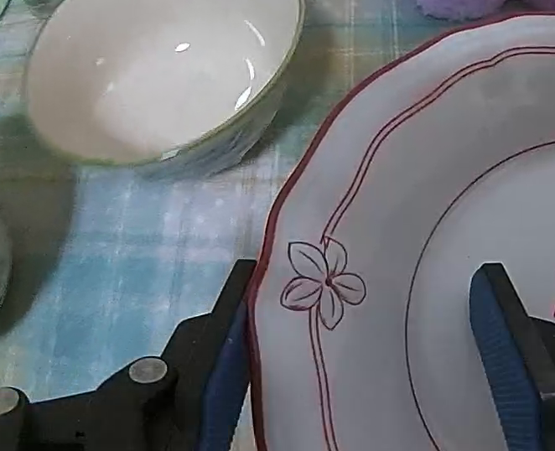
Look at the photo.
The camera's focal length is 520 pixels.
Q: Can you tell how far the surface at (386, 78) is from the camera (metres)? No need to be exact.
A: 0.12
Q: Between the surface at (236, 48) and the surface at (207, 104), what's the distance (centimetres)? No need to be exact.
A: 3
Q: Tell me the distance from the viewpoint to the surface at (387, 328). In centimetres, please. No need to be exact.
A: 12
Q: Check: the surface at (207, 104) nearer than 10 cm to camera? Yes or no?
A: No.
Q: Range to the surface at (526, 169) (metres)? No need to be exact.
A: 0.13
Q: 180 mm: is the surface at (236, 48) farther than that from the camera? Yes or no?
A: Yes.
